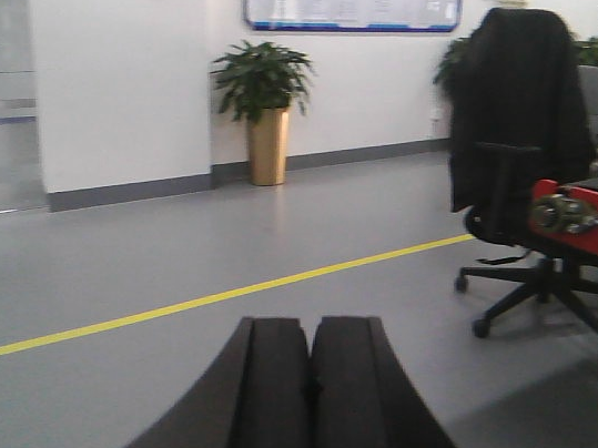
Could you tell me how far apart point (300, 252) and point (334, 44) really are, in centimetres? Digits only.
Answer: 173.4
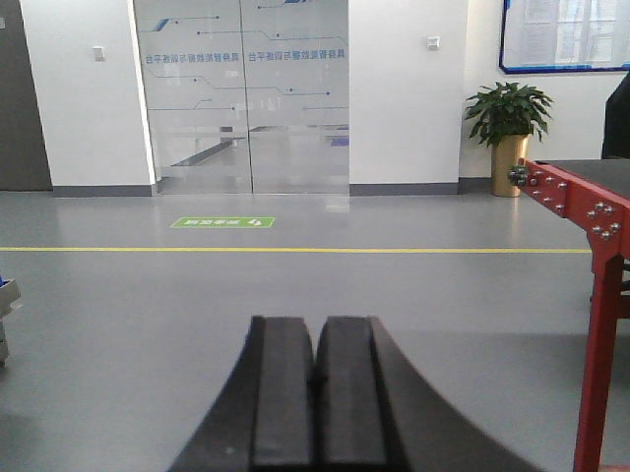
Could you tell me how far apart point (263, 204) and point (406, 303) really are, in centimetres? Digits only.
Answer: 209.4
